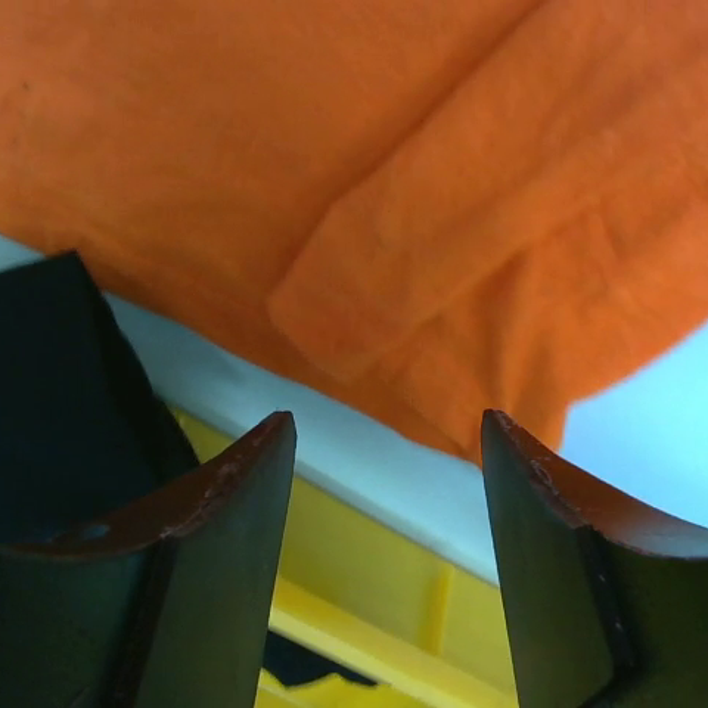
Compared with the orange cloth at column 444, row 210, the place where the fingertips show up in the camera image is lower.
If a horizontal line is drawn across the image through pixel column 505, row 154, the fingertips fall below it.
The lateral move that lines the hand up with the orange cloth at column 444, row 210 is 16 mm to the right.
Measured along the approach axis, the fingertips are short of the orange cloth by 43 mm.
